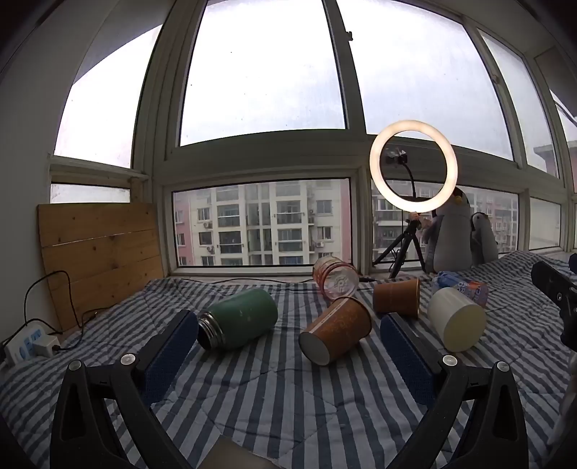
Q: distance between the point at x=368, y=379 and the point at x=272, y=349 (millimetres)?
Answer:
Around 143 mm
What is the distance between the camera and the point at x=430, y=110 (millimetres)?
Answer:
Around 620 mm
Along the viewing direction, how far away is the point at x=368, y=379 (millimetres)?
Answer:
Around 213 mm
